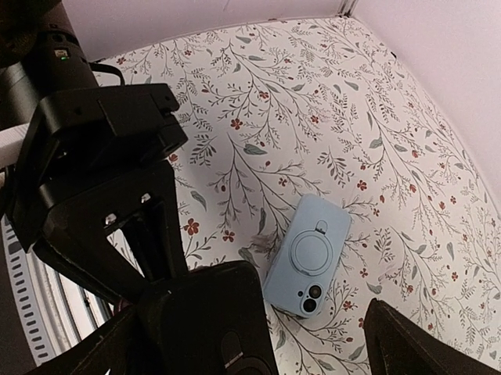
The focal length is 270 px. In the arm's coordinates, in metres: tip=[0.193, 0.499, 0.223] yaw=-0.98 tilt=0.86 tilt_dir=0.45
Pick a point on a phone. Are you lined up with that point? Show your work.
Phone: at (300, 276)
Where the gripper would land if lowered straight down: (245, 316)
Error right in the picture ≈ 0.087 m
Error up in the picture ≈ 0.029 m
Picture right, in the arm's axes = (cos(yaw), sin(yaw)) = (cos(-0.98), sin(-0.98)) = (0.557, -0.830)
Picture up, in the arm's axes = (-sin(yaw), cos(yaw)) = (0.830, 0.557)
Move = error right × picture right + error up × picture up = 0.087 × (0.557, -0.830) + 0.029 × (0.830, 0.557) = (0.073, -0.056) m
Target = tip + move = (0.193, 0.499) + (0.073, -0.056) = (0.266, 0.443) m
Length of the move = √(0.073² + (-0.056)²) = 0.092 m
Lined up (within 0.02 m)? 0.092 ≥ 0.02, so no
